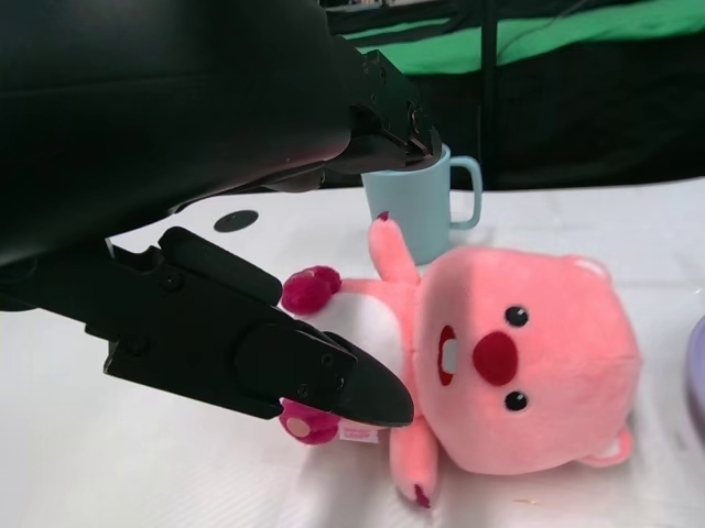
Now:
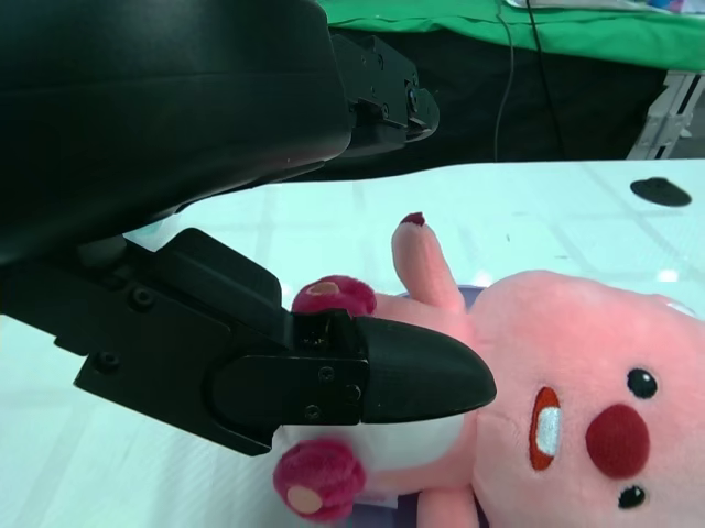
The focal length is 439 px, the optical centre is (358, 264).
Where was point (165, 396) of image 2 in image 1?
on the gripper
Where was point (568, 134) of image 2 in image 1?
out of view
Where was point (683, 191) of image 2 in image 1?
out of view
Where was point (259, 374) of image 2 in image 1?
on the gripper
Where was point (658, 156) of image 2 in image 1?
out of view
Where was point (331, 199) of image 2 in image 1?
[620, 207]
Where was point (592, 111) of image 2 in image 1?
out of view
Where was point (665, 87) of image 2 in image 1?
out of view
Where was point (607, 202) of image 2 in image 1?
out of view
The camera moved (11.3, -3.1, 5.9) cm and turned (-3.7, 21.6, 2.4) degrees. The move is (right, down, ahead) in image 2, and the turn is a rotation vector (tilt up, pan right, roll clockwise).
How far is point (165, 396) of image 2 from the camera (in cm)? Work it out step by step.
Same point in image 1: it moves with the camera, so can't triangulate
Estimated depth ≈ 8.2 cm
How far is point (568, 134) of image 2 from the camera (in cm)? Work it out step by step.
Same point in image 1: out of view, so can't triangulate
Estimated depth ≈ 78.7 cm
